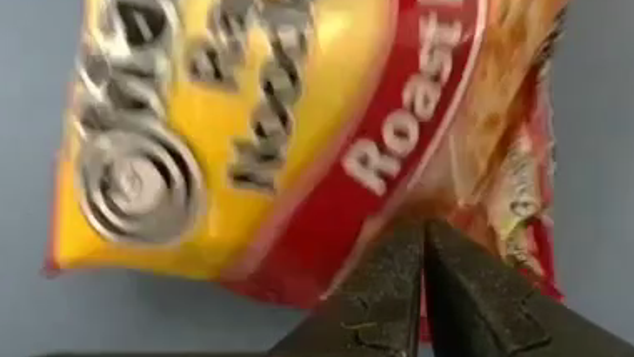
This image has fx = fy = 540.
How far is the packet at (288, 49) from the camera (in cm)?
10.0
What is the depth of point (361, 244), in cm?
10.2
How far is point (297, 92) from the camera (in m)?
0.095
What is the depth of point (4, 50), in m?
0.147
